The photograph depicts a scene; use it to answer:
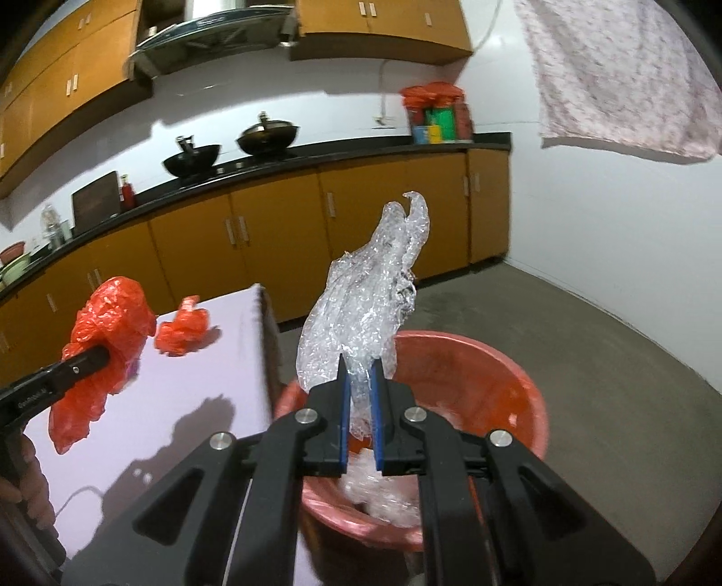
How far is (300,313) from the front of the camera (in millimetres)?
1298

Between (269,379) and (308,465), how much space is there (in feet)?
0.936

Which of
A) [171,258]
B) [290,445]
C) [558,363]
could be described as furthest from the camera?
[171,258]

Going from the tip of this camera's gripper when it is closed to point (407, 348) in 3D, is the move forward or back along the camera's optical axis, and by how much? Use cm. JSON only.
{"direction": "forward", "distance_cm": 24.3}

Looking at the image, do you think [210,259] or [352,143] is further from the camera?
[352,143]

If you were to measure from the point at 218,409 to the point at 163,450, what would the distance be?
91mm

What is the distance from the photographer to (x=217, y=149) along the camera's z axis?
1078mm

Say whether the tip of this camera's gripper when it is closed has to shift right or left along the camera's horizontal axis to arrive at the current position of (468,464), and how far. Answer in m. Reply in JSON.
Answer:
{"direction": "right", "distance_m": 0.028}

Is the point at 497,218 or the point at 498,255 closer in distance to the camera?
the point at 497,218

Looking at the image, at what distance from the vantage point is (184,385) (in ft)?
1.030

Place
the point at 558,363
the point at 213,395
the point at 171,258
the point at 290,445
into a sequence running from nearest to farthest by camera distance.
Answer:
the point at 290,445 → the point at 213,395 → the point at 558,363 → the point at 171,258

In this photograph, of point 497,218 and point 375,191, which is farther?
point 497,218

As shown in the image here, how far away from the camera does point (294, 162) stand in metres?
1.007

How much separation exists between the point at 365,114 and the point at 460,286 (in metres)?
1.236

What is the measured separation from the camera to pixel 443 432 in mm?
68

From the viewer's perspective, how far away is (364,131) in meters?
1.567

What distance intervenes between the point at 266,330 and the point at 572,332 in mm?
1229

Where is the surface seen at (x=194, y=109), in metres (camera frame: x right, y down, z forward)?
(-0.973, -1.091, 1.143)

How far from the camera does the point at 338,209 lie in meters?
1.164

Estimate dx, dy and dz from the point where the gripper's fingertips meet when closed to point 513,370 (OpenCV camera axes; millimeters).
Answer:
(177, 52, 146)

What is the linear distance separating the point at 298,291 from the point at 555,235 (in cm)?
140.5

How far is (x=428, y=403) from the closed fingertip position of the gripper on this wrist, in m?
0.302

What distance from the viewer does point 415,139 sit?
1541 millimetres

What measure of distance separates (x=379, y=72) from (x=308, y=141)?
0.714m

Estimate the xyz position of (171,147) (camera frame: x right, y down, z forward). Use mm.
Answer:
(-1112, -869, 1182)

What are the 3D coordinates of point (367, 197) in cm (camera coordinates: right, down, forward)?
(3.4, -43.2, 118.4)

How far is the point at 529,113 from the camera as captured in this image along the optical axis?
1.078m
